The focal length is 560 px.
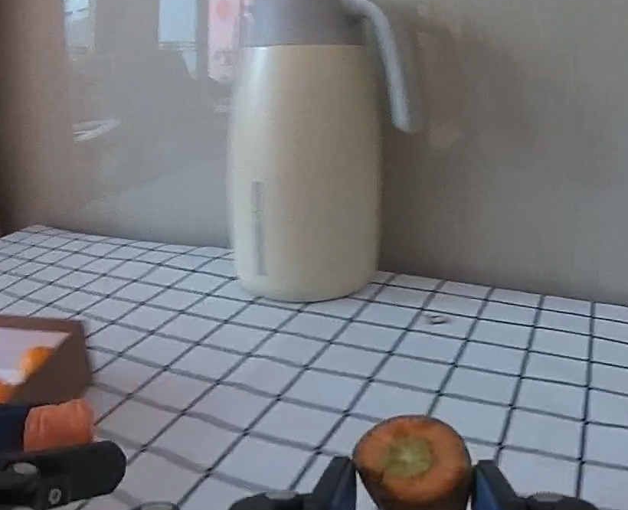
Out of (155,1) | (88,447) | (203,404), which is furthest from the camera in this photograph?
(155,1)

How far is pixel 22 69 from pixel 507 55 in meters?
0.67

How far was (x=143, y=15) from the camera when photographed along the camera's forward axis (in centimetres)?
62.2

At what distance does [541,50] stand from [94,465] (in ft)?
1.49

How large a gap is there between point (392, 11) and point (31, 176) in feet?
1.89

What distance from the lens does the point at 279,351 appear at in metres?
0.41

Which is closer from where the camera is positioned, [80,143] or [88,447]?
[88,447]

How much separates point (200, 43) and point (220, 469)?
0.47 m

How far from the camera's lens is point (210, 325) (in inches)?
17.87

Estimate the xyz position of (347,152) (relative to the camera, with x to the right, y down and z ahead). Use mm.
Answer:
(25, -82, 455)

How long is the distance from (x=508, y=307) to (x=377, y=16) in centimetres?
26.3

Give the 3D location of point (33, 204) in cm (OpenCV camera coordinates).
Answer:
(-42.9, -8.8, 79.6)

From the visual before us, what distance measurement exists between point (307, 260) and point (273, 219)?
4.4 centimetres

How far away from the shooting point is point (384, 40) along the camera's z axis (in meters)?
0.41

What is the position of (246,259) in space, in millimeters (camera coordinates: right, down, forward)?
(-58, 3, 492)

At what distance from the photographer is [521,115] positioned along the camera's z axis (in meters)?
0.47

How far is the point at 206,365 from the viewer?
1.295 ft

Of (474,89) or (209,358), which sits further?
(474,89)

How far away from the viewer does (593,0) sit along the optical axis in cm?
41.2

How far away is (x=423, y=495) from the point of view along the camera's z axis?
0.12 meters

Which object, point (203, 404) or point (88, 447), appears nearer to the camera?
point (88, 447)

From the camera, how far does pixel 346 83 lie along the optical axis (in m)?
0.44

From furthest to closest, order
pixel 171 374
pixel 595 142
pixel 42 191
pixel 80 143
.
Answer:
pixel 42 191, pixel 80 143, pixel 595 142, pixel 171 374
